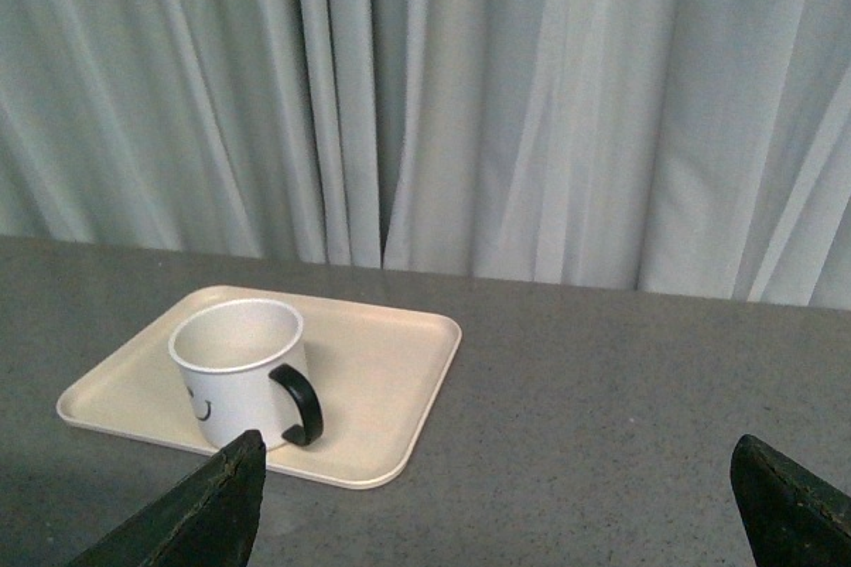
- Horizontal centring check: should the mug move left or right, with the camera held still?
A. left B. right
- B
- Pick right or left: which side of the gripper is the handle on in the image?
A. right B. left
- B
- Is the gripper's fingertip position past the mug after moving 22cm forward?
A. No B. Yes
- A
